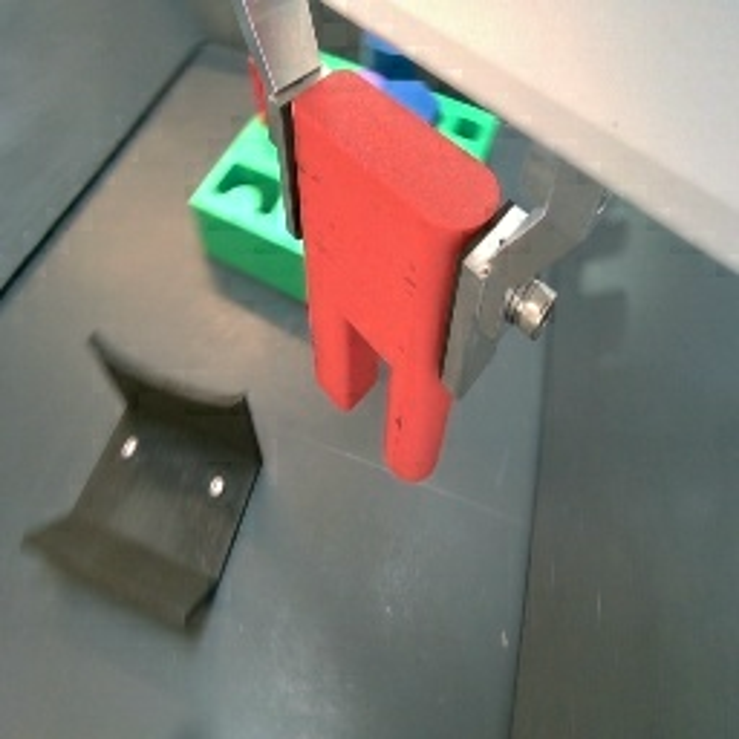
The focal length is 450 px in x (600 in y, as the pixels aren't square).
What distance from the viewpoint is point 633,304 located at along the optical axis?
0.354 meters

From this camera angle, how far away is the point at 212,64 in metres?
0.598

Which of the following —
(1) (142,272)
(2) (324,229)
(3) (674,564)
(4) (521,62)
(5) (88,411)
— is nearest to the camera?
(4) (521,62)

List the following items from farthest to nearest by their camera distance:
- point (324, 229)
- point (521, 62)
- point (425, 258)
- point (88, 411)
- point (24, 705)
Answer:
point (88, 411)
point (24, 705)
point (324, 229)
point (425, 258)
point (521, 62)

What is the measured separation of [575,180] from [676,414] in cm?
26.4

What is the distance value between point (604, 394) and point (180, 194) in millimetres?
438

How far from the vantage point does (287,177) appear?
0.144m

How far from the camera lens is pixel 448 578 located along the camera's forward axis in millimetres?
321

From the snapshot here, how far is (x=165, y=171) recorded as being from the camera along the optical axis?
50.4 cm

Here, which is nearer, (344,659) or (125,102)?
(344,659)

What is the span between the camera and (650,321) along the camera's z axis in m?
0.334

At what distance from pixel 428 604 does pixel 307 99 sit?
0.268 metres

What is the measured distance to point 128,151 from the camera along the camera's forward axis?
20.37 inches

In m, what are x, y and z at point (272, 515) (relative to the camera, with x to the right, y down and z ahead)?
(-0.066, 0.082, 0.338)

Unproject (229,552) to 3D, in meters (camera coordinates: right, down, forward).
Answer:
(-0.095, 0.099, 0.323)

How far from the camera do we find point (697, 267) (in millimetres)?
326

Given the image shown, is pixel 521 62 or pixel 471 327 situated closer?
pixel 521 62

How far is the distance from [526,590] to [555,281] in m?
0.227

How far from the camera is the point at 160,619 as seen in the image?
0.305 meters

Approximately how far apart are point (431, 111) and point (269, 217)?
164 mm

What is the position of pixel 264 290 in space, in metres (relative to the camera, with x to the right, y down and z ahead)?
(-0.093, -0.057, 0.432)

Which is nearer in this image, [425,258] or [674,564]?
[425,258]

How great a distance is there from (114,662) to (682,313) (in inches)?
16.92
